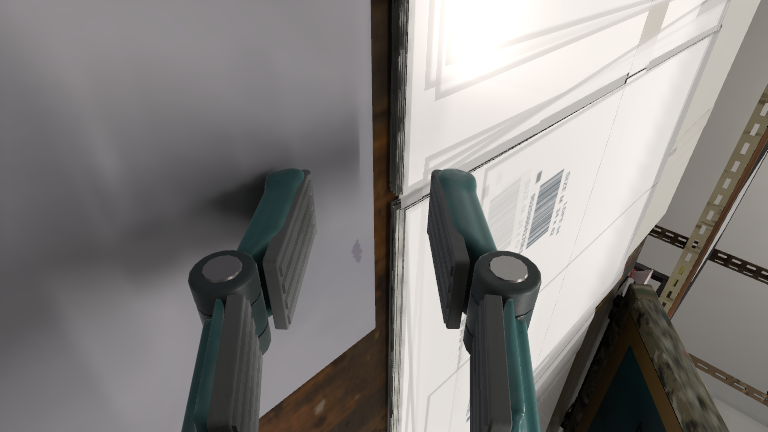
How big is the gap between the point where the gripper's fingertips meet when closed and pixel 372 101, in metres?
0.05

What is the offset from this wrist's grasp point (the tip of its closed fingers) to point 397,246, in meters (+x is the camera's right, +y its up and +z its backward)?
(0.010, -0.010, -0.064)

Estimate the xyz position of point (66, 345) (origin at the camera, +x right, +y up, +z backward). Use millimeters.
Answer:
(-81, -33, -116)

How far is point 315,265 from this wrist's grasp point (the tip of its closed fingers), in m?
0.05

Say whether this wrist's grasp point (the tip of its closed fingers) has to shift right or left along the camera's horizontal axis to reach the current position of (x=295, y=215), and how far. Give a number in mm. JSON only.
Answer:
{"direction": "left", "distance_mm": 20}

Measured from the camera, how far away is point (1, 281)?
9.9 centimetres

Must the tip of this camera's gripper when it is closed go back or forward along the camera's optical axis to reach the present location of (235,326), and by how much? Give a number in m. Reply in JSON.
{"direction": "back", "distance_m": 0.047}

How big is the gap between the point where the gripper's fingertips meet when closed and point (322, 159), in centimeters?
3.3

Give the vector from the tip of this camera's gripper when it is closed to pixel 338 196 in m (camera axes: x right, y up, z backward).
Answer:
(-0.012, 0.011, -0.030)

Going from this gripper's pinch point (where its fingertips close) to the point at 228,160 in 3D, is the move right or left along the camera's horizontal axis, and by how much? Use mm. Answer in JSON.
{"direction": "left", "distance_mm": 39}

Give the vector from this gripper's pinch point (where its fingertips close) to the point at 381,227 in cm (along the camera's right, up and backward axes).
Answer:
(0.3, -0.2, -5.9)

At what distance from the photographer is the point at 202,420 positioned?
0.07m

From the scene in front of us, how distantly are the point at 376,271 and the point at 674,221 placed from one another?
3.58 metres

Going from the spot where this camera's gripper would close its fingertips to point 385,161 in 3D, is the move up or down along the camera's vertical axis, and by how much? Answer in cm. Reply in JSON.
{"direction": "up", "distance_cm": 2.5}

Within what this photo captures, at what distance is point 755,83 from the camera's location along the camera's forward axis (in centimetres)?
253.3

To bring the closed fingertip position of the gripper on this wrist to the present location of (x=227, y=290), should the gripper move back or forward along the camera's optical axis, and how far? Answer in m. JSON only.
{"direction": "back", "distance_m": 0.040}

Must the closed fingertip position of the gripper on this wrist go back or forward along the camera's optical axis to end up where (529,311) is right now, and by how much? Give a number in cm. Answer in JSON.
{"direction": "back", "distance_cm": 3.4}

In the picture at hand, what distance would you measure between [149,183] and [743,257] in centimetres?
371.7

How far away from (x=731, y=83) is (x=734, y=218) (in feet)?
2.82

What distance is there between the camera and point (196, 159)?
0.394ft
